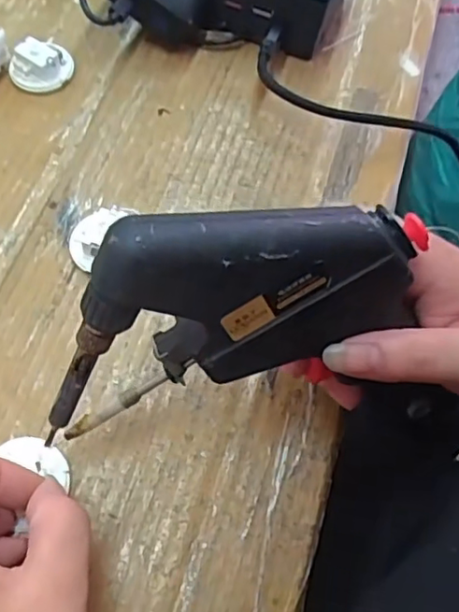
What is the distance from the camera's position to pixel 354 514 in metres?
0.258

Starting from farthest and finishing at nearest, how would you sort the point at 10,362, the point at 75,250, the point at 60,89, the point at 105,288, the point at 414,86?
the point at 414,86 > the point at 60,89 > the point at 75,250 > the point at 10,362 > the point at 105,288

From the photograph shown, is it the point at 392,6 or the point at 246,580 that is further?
the point at 392,6

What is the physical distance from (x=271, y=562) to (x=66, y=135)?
0.252 m

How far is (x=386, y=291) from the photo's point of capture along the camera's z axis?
22.3 cm

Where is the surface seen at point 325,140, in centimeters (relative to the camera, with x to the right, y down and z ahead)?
(5.5, -9.7, 35.7)

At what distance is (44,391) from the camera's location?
0.266 metres

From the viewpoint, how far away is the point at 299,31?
0.372 m

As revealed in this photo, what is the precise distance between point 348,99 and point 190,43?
105 millimetres

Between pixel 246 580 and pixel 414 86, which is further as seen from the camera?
pixel 414 86

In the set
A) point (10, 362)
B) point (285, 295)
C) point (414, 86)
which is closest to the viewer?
point (285, 295)

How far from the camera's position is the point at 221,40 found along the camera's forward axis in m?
0.385

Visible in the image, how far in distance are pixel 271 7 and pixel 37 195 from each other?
183 mm

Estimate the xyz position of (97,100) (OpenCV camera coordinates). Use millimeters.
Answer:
(-81, -125, 354)

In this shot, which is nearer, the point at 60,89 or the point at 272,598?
the point at 272,598

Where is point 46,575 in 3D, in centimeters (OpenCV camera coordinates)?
(-5.8, 8.5, 17.8)

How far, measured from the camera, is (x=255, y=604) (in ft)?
0.781

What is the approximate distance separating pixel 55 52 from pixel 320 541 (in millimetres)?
304

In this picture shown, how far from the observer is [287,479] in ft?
0.865

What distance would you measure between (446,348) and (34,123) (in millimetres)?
257

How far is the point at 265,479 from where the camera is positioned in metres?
0.263

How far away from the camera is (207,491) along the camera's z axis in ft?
0.841

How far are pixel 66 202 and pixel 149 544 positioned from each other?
0.182 meters
